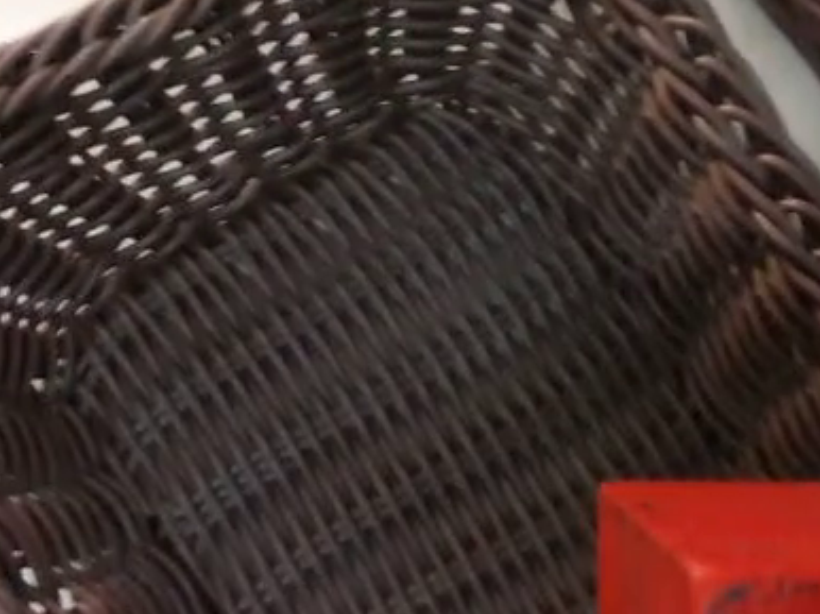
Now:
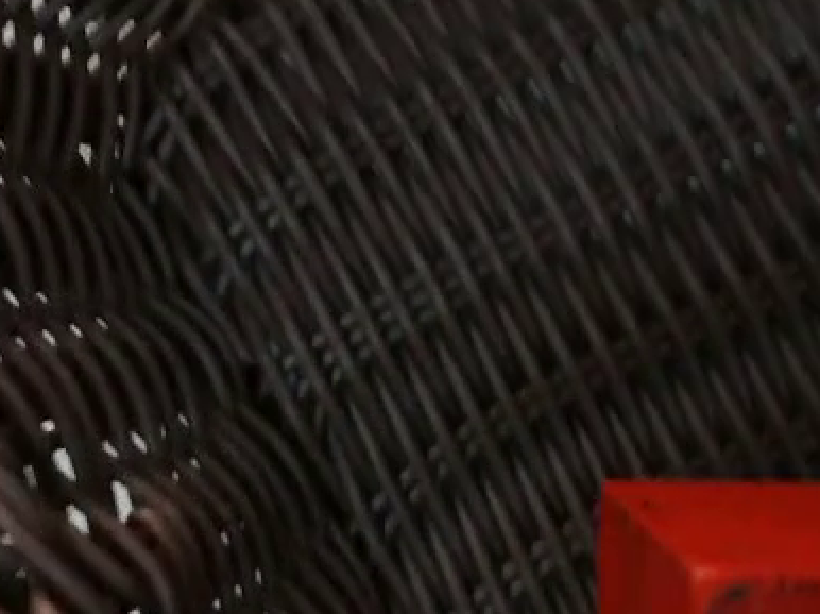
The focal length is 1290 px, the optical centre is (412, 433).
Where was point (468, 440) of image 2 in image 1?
[300, 559]
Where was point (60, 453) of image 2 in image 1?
[25, 570]
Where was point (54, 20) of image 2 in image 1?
[15, 302]
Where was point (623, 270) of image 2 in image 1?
[396, 440]
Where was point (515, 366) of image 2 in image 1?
[329, 507]
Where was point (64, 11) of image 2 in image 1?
[22, 296]
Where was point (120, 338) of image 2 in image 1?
[63, 501]
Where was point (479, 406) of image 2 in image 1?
[306, 536]
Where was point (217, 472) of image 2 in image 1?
[131, 585]
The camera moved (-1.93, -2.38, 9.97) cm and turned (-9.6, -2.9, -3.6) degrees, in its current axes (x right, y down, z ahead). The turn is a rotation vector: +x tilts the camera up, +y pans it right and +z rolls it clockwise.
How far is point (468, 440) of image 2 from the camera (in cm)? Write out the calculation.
In image 1: (300, 559)
Lens distortion: small
With the camera's turn undone = (300, 559) rotated by (9.6, 2.9, 3.6) degrees = (365, 337)
Parallax in x = 365 - 468 = -103 px
Pixels from centre = 365 - 412 = -47 px
Depth = (focal length * move right - pixels from centre * move ahead) / parallax = (1290 * (-1.93) - (-47) * 9.97) / (-103) = (-2489.7 - (-468.59)) / (-103) = -2021.11 / (-103) = 19.6 cm
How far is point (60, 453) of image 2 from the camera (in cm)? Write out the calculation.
In image 1: (25, 570)
Lens distortion: small
With the camera's turn undone = (25, 570) rotated by (9.6, 2.9, 3.6) degrees = (95, 331)
Parallax in y = 331 - 453 = -122 px
Pixels from centre = 331 - 433 = -102 px
Depth = (focal length * move down - pixels from centre * move ahead) / parallax = (1290 * (-2.38) - (-102) * 9.97) / (-122) = (-3070.2 - (-1016.94)) / (-122) = -2053.26 / (-122) = 16.8 cm
